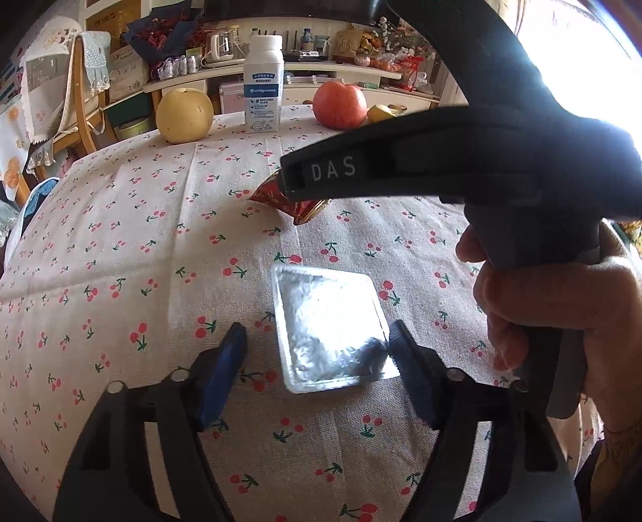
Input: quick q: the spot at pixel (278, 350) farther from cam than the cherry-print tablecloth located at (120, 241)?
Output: no
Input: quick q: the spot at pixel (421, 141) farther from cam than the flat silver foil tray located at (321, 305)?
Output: no
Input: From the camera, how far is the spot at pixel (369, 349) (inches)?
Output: About 4.5 in.
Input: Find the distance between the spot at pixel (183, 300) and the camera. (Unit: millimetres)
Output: Somewhere near 131 mm.
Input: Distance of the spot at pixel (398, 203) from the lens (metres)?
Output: Estimated at 0.207 m.
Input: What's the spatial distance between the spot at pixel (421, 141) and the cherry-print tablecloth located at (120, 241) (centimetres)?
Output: Roughly 21.4 cm.
